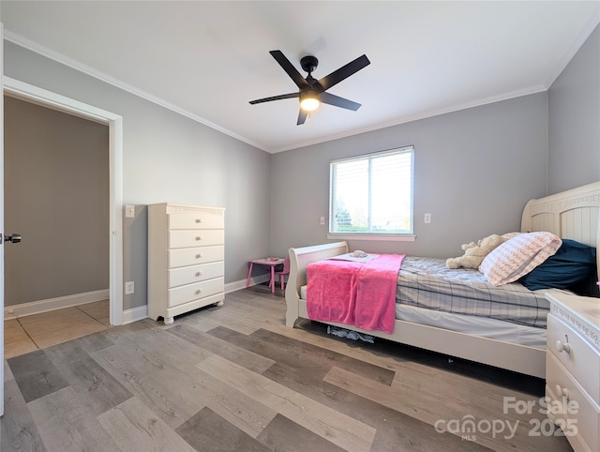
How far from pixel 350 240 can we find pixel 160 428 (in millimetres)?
2748

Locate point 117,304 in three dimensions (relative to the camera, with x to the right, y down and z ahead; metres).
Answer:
(-1.78, 0.76, 2.17)

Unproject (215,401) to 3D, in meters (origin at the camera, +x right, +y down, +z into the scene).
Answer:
(-0.47, 0.97, 1.23)

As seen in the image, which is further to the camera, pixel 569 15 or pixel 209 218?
pixel 209 218

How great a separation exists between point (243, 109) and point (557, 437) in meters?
3.46

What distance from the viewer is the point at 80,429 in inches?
41.6

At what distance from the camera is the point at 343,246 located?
3156 millimetres

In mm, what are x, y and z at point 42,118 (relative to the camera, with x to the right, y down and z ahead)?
(-2948, -1230, 2551)

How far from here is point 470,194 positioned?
255 centimetres

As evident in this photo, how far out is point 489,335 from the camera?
1406 mm

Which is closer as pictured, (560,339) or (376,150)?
(560,339)

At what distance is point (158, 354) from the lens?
168cm

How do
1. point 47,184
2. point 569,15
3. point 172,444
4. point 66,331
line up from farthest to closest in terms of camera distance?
point 47,184 > point 66,331 > point 569,15 > point 172,444

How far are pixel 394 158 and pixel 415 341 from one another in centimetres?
229

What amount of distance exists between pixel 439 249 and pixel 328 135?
2225 mm

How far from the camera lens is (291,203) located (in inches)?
153

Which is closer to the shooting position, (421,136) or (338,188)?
(421,136)

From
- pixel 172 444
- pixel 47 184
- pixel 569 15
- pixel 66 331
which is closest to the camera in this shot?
pixel 172 444

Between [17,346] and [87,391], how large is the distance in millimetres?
1094

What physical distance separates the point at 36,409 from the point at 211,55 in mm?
2553

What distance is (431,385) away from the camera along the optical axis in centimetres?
137

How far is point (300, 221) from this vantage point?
3783mm

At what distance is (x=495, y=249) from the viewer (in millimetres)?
1765
